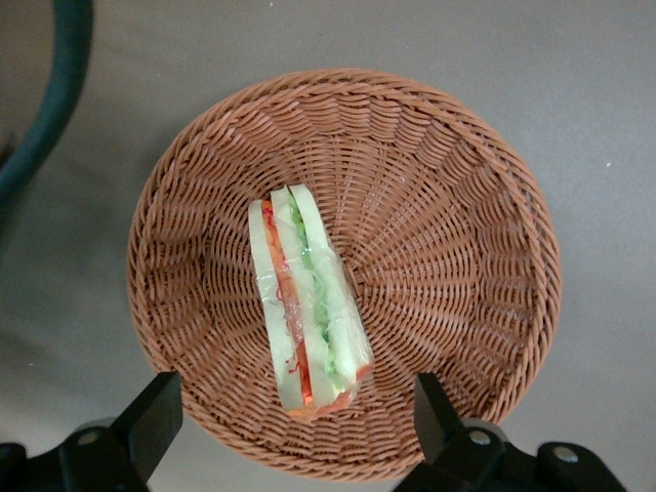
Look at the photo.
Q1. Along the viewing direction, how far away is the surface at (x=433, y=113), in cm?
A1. Maybe 23.4 centimetres.

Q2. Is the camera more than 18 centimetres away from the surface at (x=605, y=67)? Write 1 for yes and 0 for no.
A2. 1

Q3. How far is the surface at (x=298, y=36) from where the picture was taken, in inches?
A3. Looks like 11.2 inches.

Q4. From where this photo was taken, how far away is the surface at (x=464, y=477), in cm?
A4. I'd say 8.5 centimetres.

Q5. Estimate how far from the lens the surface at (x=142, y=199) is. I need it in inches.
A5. Depth: 10.4 inches.

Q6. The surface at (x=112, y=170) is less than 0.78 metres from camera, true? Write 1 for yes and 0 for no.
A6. 1

